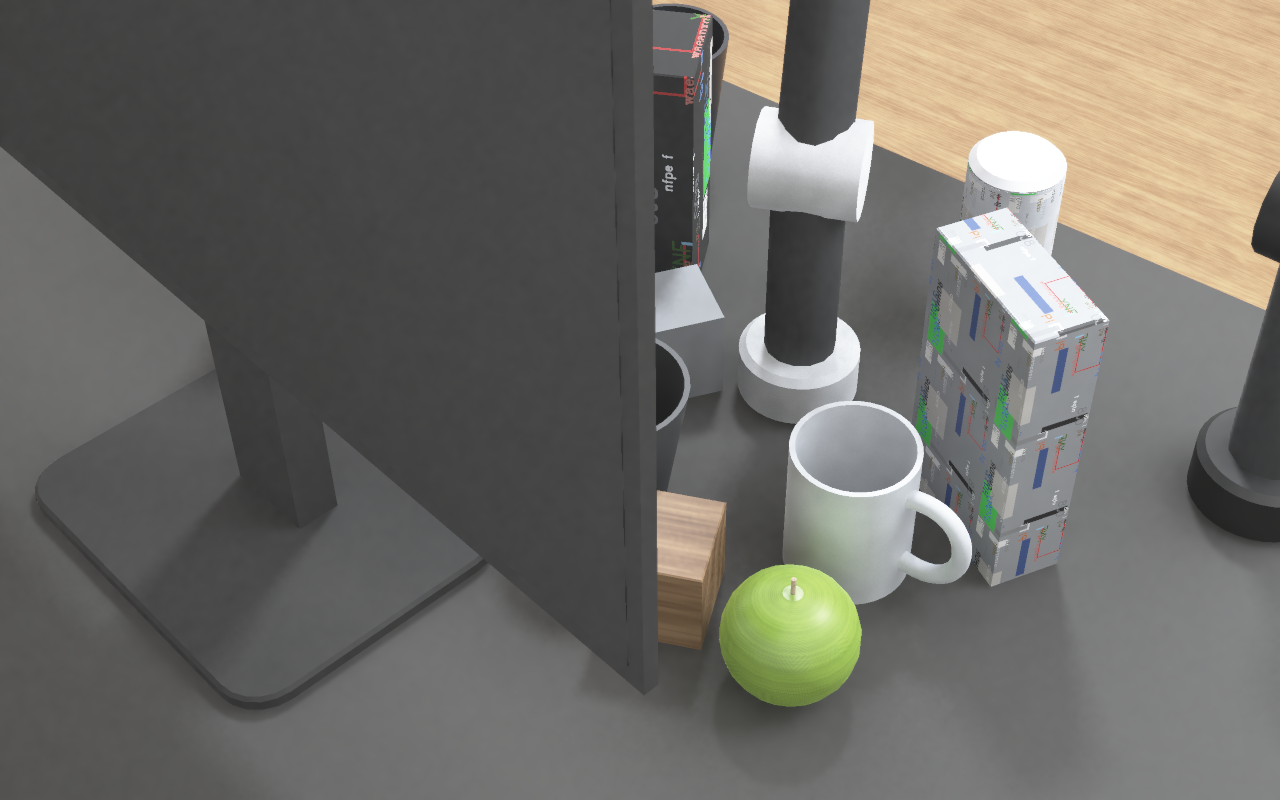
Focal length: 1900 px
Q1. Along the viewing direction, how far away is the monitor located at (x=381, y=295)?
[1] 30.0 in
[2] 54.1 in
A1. [1] 30.0 in

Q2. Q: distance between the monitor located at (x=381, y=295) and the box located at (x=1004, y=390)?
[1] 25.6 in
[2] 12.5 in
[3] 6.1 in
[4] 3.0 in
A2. [2] 12.5 in

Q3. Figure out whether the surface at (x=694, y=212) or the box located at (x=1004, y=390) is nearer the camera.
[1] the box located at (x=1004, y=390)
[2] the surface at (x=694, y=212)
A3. [1] the box located at (x=1004, y=390)

